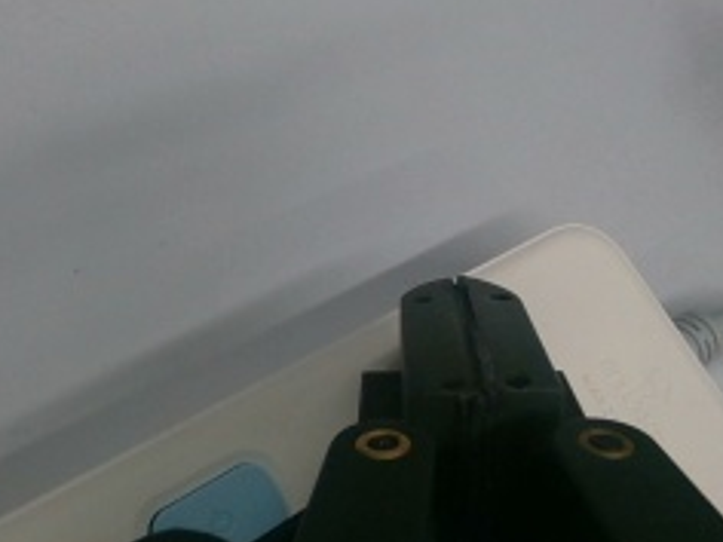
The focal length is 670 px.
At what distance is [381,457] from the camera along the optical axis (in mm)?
70

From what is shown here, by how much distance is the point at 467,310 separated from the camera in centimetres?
9.7

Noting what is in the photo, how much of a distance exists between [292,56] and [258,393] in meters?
0.097

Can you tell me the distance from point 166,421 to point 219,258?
0.117 ft

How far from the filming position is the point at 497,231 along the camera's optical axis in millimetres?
164

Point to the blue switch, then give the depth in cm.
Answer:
(219,503), 9.6 cm

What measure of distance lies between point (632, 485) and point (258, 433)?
58 millimetres

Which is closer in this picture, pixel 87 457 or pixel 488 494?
pixel 488 494

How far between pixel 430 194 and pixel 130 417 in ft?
0.278

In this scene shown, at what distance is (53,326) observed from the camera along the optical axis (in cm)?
13.0

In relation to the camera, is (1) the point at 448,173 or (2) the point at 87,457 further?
(1) the point at 448,173

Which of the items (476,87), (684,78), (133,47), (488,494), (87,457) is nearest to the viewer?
(488,494)

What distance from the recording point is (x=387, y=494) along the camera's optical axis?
0.210 ft

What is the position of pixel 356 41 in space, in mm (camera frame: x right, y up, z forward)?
(-1, 60, 176)

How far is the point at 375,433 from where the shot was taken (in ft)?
0.244

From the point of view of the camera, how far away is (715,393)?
0.126 meters

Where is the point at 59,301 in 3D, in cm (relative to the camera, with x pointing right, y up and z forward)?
(-5.9, -0.6, 13.2)

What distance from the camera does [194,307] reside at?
13.8 cm
